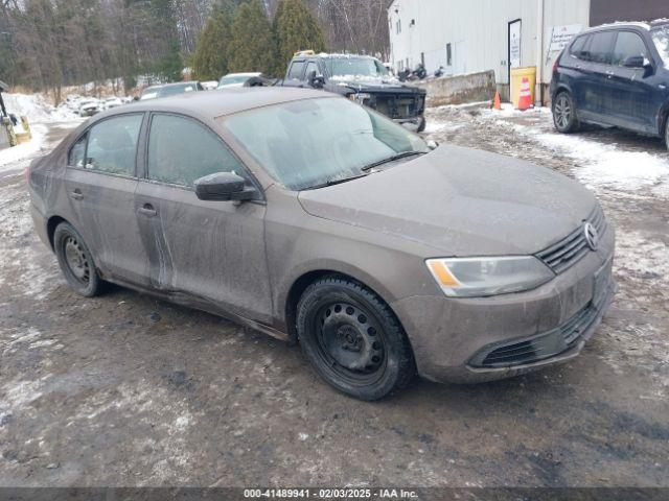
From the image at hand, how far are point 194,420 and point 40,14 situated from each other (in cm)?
5497

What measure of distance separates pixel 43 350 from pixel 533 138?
908 cm

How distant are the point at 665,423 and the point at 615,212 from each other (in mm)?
3611

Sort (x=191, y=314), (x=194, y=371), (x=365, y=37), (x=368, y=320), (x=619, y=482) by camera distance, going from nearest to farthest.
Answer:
(x=619, y=482), (x=368, y=320), (x=194, y=371), (x=191, y=314), (x=365, y=37)

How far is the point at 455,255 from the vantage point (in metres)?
2.59

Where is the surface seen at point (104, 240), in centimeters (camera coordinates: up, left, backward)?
(8, 179, -429)

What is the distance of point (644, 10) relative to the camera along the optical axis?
12078 mm

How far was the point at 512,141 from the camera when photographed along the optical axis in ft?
33.9

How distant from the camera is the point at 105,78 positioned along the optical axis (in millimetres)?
49250

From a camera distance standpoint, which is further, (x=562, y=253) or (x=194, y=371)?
(x=194, y=371)

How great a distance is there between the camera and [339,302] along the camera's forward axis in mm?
2953

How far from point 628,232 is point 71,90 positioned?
171 feet

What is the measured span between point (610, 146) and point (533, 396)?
285 inches

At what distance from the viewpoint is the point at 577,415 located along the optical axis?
2809 mm

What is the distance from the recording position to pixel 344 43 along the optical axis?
163ft

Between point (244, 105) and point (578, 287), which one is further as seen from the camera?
point (244, 105)

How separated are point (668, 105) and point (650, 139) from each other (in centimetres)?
185

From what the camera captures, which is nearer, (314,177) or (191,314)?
(314,177)

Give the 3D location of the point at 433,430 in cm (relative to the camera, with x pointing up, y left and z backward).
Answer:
(-92, -50, -282)

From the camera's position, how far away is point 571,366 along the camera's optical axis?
321 cm

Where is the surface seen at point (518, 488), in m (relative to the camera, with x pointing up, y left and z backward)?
(-1.03, -0.80, -2.39)

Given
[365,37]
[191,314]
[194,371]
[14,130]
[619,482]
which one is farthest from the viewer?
[365,37]

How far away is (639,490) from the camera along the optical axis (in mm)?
2330
